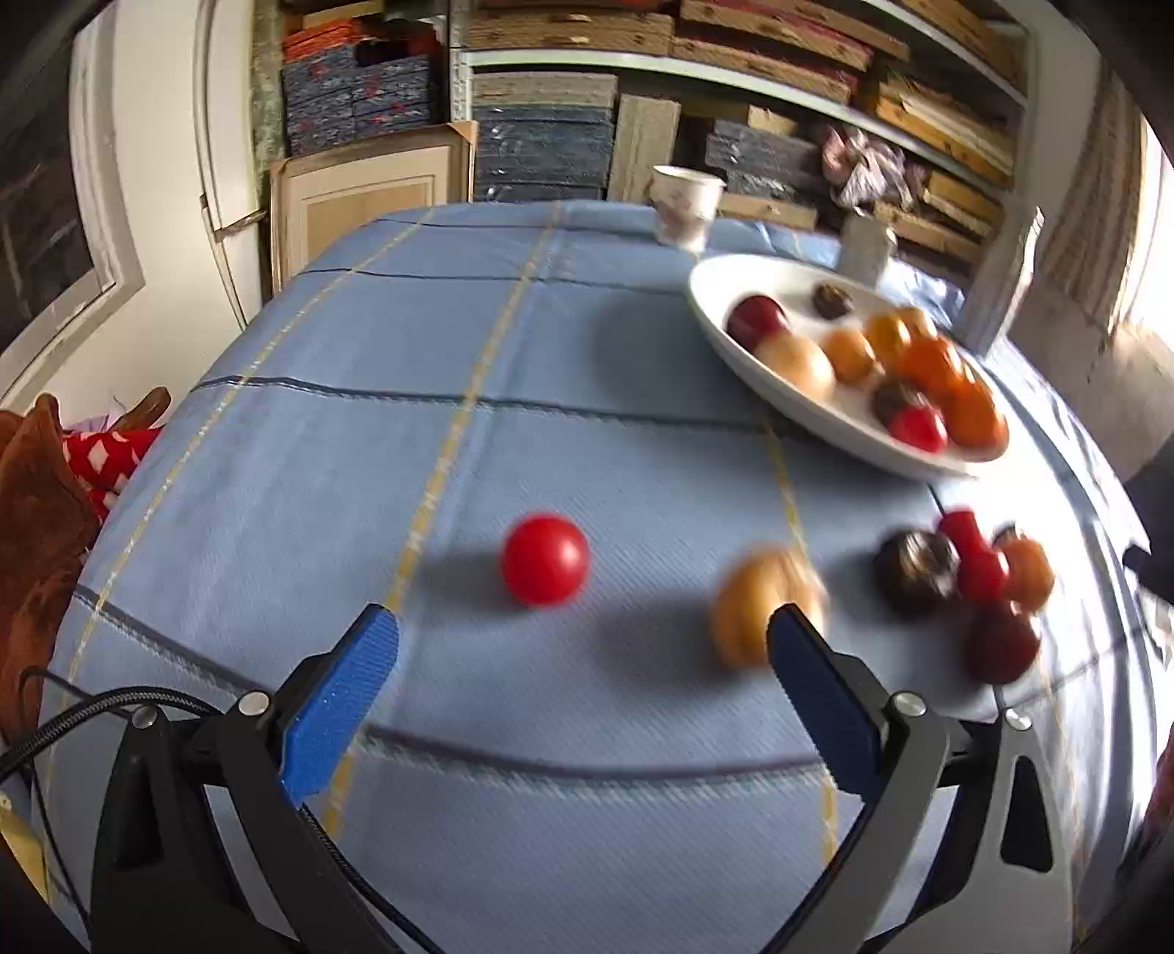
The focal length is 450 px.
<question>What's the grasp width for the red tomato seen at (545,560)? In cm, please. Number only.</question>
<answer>3.0</answer>
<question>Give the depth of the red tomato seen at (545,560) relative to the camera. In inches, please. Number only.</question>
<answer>5.5</answer>
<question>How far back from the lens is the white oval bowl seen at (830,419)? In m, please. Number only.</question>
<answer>0.182</answer>
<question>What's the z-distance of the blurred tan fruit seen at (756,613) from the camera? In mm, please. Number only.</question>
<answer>126</answer>
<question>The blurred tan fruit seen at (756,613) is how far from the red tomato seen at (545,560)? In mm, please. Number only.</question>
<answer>68</answer>
